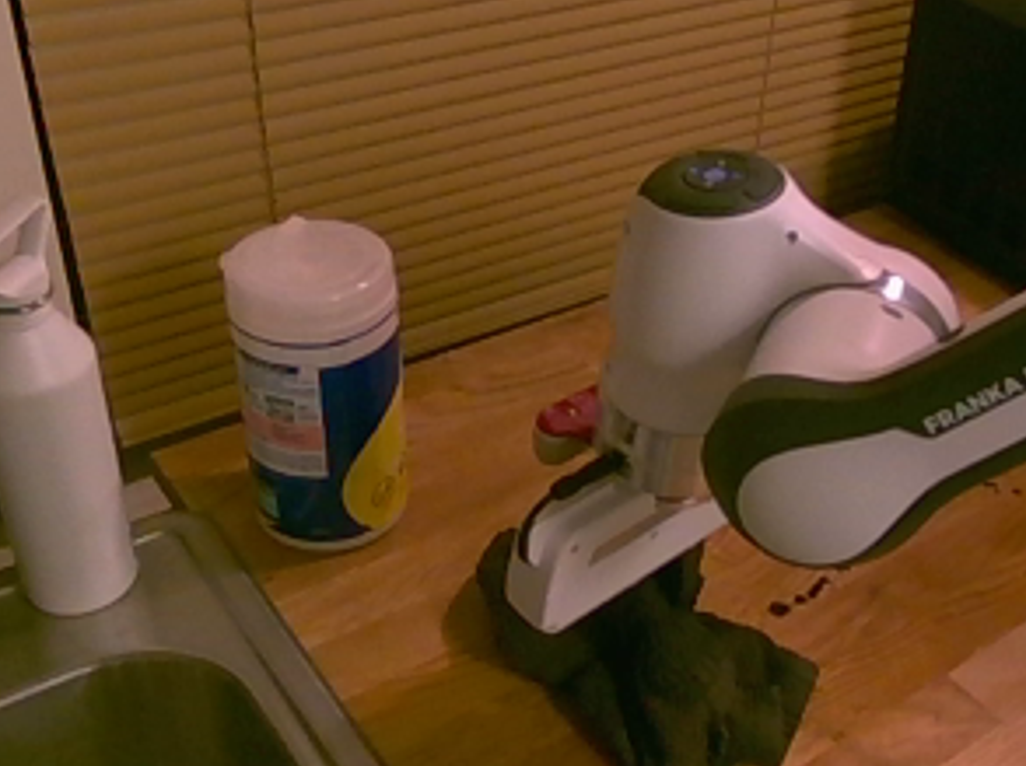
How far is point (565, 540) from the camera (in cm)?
72.1
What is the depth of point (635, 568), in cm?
78.4
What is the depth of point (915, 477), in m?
0.59
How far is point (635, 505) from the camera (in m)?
0.75
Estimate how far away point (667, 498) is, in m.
0.76
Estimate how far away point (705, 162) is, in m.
0.68
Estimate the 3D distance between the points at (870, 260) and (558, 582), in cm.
23.5
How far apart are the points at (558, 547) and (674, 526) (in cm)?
8.9
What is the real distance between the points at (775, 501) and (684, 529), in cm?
20.6
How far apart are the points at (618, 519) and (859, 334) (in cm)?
18.3
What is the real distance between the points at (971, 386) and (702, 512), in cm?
27.6
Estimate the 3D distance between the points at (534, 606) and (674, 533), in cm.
9.3
